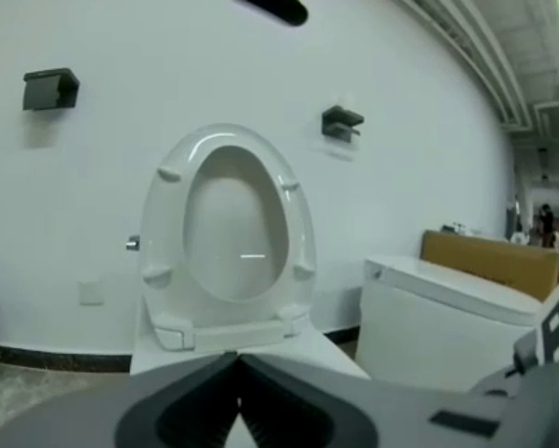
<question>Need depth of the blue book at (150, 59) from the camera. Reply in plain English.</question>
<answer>This photo doesn't show any blue book.</answer>
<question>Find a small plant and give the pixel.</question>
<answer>I can't answer that: there isn't a small plant in the photo.</answer>
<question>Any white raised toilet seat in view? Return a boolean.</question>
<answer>true</answer>
